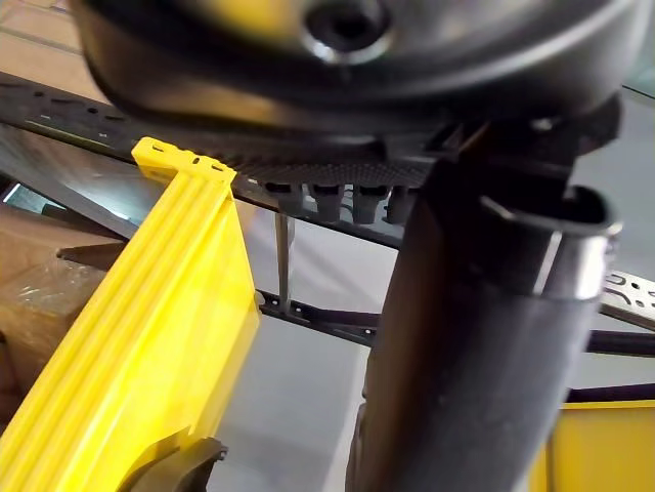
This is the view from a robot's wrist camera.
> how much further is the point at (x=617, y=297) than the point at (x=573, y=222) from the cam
About 30.1 cm.
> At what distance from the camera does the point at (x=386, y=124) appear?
About 4.7 cm.
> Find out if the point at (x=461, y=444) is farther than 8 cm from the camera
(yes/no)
No.
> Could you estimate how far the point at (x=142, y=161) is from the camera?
About 28.3 cm.
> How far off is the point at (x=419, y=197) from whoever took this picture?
About 5.8 cm.
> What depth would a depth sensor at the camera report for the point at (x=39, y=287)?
About 36.0 cm.
